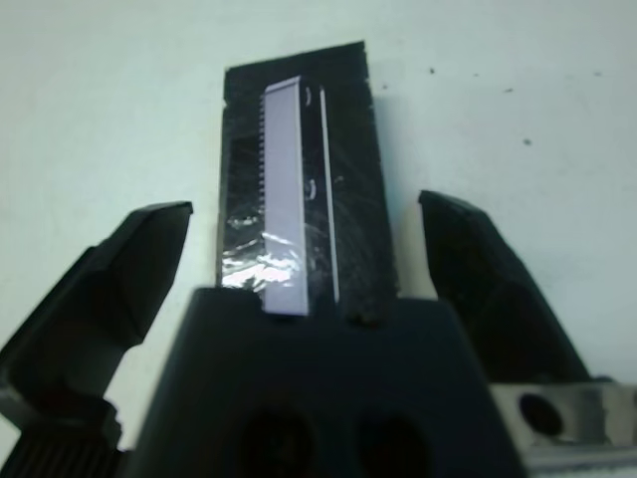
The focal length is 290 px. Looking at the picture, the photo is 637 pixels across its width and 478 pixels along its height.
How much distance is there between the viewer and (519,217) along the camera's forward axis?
10.1 centimetres

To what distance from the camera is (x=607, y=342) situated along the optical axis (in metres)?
0.09

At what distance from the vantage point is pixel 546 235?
99 millimetres

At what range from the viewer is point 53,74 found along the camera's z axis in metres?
0.16

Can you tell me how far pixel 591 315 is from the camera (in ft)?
0.30

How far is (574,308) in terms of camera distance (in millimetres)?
92

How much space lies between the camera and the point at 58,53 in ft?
0.53

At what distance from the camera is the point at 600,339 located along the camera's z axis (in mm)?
89
